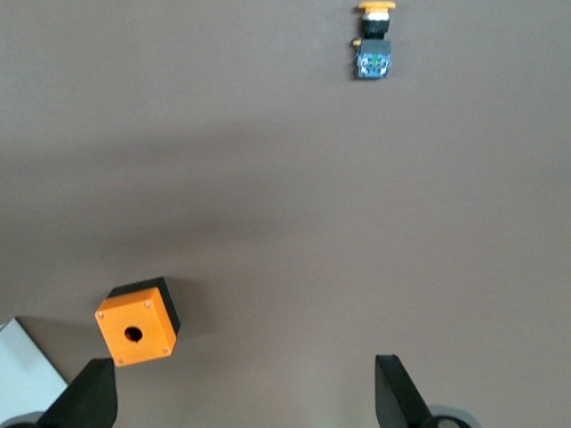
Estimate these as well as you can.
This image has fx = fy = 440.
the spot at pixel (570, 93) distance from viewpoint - 511 millimeters
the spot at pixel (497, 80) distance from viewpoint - 505 millimeters
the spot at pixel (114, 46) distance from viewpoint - 481 millimeters
